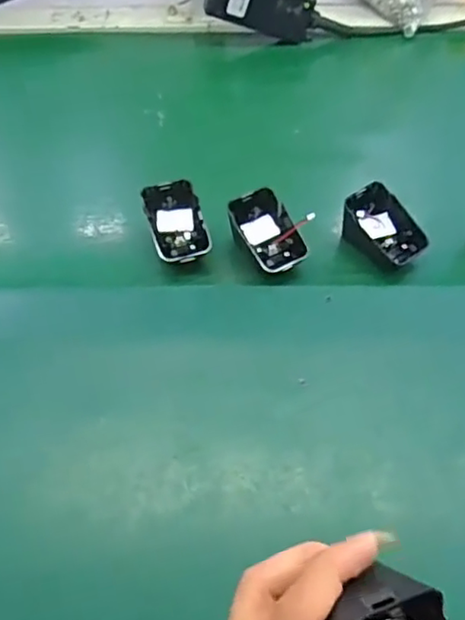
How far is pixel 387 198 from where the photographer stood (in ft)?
1.63

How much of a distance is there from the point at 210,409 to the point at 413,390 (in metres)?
0.14

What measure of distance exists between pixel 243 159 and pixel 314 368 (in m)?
0.42

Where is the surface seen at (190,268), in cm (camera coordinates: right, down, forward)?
(-3.4, -3.4, 50.2)

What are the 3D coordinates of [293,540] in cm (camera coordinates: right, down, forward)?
(3.7, 13.9, 35.5)

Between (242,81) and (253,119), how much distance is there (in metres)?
0.04

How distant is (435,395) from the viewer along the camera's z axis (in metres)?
0.41

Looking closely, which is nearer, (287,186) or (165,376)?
(165,376)

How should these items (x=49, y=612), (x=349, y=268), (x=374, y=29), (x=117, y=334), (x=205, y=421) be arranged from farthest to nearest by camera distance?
(x=374, y=29) → (x=349, y=268) → (x=117, y=334) → (x=205, y=421) → (x=49, y=612)

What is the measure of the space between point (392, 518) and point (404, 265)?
206 mm

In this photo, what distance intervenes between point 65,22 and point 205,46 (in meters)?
0.17

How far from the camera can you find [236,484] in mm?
374

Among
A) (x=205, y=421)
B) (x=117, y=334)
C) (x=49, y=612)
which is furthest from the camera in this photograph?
(x=117, y=334)

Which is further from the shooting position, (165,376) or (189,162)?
(189,162)

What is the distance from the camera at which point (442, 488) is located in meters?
0.38

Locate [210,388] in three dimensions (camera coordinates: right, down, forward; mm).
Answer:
(-15, 55, 419)

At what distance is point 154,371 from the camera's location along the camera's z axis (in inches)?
16.87

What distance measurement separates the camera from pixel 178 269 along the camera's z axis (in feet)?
1.65

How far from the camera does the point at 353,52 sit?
2.460 ft

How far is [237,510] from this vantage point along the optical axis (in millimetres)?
364

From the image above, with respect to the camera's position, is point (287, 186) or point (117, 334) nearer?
point (117, 334)

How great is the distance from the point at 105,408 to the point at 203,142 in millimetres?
454

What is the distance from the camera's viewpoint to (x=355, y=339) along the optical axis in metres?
0.44
